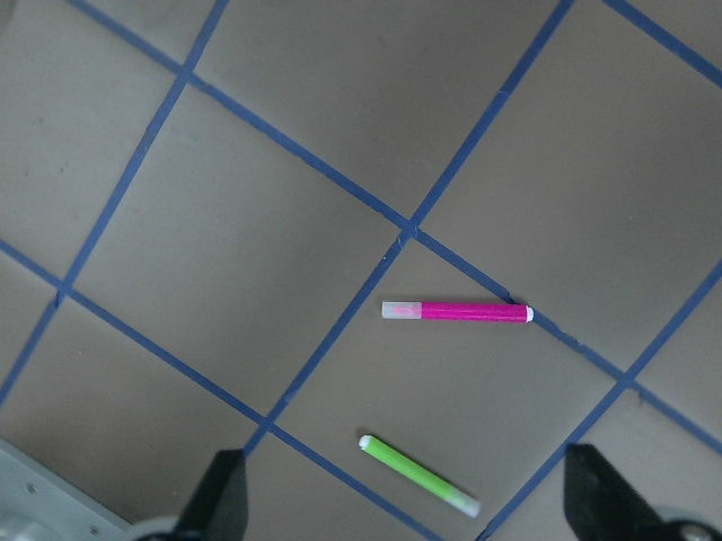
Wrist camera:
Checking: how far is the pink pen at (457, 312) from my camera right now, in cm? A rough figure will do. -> 46 centimeters
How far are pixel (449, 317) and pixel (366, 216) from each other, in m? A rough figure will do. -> 0.12 meters
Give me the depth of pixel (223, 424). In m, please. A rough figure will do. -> 0.52 meters
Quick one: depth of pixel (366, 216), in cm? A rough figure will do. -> 47 centimeters
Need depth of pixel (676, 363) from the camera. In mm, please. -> 466 millimeters
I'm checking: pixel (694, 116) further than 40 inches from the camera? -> no
